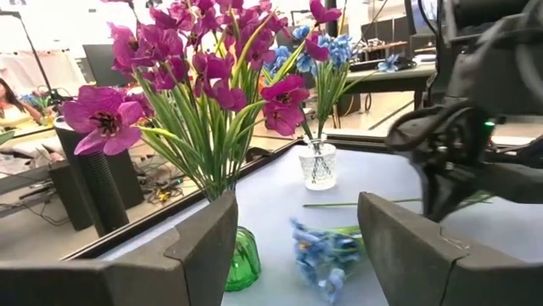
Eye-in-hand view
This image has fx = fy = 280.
* **front-most of pixel x=410, y=188, pixel x=491, y=76:** pixel x=491, y=76
* **pixel x=496, y=93 distance to camera:** 22.7 centimetres
* **pixel x=450, y=229 or pixel x=122, y=198 farther away:** pixel x=122, y=198
* **pixel x=507, y=76 z-depth:** 22.2 centimetres
